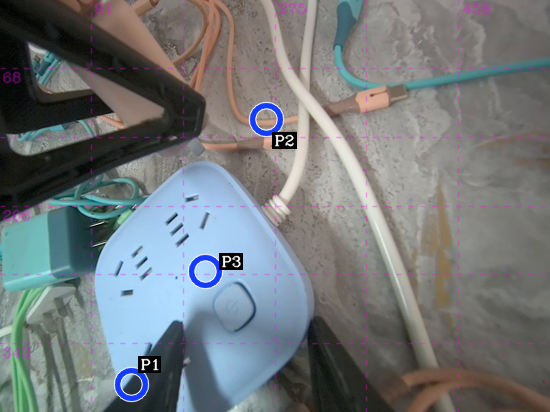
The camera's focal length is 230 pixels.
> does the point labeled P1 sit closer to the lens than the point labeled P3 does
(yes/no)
yes
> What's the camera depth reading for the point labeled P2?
approximately 142 millimeters
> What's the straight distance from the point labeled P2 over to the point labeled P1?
approximately 131 millimeters
